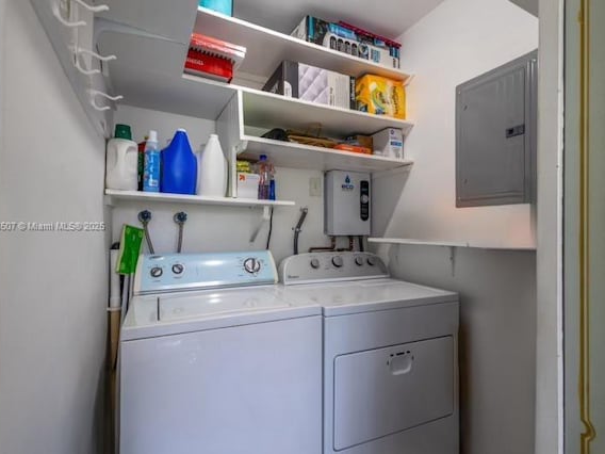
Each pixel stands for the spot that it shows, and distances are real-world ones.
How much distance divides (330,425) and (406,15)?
7.06 feet

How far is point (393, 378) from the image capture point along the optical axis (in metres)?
1.31

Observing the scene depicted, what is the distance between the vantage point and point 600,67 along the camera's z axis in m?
0.41

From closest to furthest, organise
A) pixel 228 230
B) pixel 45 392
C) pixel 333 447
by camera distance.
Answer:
1. pixel 45 392
2. pixel 333 447
3. pixel 228 230

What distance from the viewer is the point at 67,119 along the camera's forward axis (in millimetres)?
743

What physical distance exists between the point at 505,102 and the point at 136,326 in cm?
169

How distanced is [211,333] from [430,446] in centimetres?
116

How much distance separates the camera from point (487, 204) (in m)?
1.40

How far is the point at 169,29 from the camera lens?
102cm

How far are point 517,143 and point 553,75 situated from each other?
962 millimetres

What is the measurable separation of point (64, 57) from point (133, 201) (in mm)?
1057

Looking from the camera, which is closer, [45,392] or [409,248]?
[45,392]

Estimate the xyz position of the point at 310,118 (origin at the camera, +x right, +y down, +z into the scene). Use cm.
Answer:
(5, -62, 176)

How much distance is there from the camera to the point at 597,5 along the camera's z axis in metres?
0.42

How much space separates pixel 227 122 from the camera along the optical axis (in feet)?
5.32

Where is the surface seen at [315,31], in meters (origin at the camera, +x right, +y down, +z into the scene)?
(0.07, -1.07, 1.67)

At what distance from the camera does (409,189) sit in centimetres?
189

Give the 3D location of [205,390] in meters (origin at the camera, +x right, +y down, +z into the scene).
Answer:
(-0.32, 0.55, 1.03)

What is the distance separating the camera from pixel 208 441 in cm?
103

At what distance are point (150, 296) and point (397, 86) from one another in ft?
5.90

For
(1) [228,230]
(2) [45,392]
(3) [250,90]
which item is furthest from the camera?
(1) [228,230]

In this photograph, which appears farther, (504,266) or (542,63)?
(504,266)

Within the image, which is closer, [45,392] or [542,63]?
[542,63]
